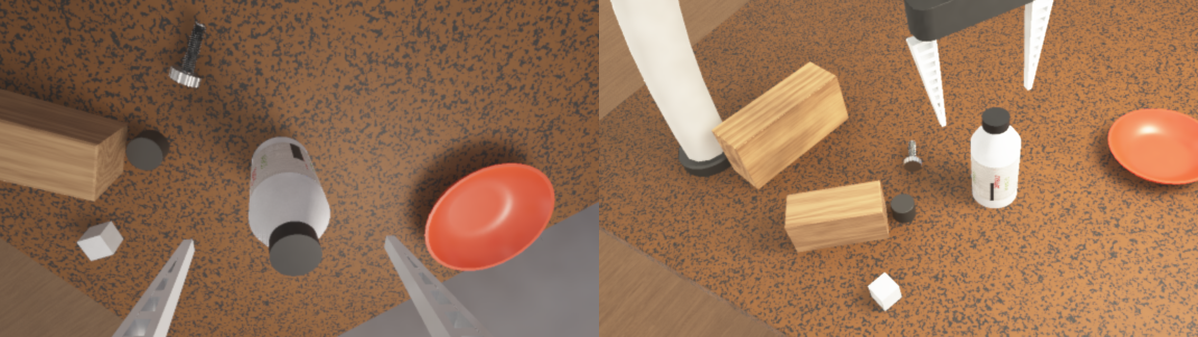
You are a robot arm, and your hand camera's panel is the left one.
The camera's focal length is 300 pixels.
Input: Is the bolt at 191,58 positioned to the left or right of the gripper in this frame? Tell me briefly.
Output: Left.
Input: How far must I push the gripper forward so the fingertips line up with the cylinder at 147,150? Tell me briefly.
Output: 0.110 m forward.
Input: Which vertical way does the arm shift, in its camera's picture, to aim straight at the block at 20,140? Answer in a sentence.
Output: Move up in the image.
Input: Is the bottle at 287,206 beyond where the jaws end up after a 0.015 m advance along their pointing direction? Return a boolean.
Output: true
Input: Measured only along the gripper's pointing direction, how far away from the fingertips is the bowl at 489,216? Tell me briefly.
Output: Approx. 0.140 m.
